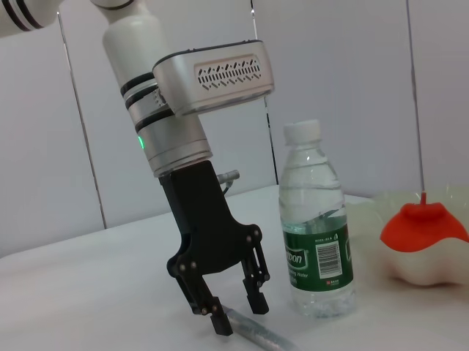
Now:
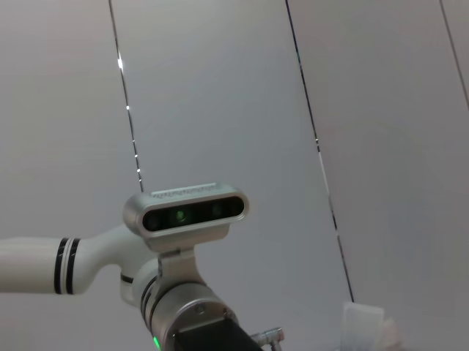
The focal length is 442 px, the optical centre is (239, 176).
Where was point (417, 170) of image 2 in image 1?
[345, 14]
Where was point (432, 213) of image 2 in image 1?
[354, 58]
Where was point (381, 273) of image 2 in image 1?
[300, 119]
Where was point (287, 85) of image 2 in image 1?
out of view
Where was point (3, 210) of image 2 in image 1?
out of view
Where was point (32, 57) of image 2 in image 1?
out of view
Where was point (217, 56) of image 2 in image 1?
out of view
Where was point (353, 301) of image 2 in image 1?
[272, 148]
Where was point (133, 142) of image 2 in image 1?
out of view
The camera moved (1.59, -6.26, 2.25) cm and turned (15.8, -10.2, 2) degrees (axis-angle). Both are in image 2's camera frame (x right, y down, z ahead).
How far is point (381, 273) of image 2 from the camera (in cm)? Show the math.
Match in image 1: (300, 119)
Lens distortion: small
Without the rotation = (300, 119) rotated by (-15.8, 10.2, -2) degrees = (384, 239)
Disparity in y = 239 - 273 = -34 px
Pixels from centre = 239 - 176 = 63 px
Depth = (focal length * move down - pixels from centre * move ahead) / disparity = (442 * (-6.26) - 63 * 2.25) / (-34) = (-2766.92 - 141.75) / (-34) = -2908.67 / (-34) = 85.5 cm
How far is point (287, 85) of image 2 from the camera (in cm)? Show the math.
Match in image 1: out of view, so can't triangulate
Depth by eye: about 100.1 cm
